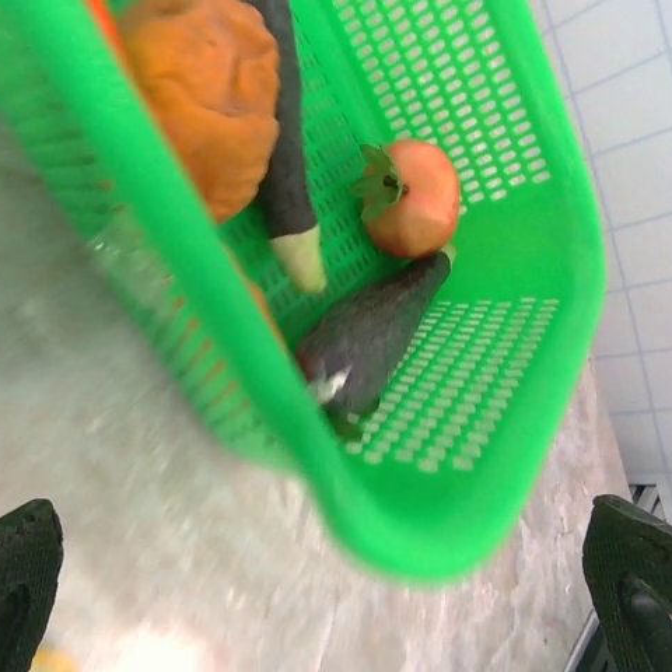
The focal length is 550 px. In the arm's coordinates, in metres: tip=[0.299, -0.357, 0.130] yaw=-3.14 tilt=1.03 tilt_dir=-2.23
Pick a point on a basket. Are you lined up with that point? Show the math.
Basket: pixel (422, 497)
Going straight down, the gripper lands at: (60, 510)
Error right in the image ≈ 0.090 m
Error up in the image ≈ 0.004 m
Image right, in the arm's axes = (cos(yaw), sin(yaw)) = (cos(-3.14), sin(-3.14)) = (-1.000, -0.002)
Image up, in the arm's axes = (-sin(yaw), cos(yaw)) = (0.002, -1.000)
Move = error right × image right + error up × image up = 0.090 × (-1.000, -0.002) + 0.004 × (0.002, -1.000) = (-0.090, -0.004) m
New position = tip + move = (0.299, -0.357) + (-0.090, -0.004) = (0.209, -0.361) m
Distance to move = √((-0.090)² + (-0.004)²) = 0.090 m
Lined up (within 0.02 m)? 0.090 ≥ 0.02, so no
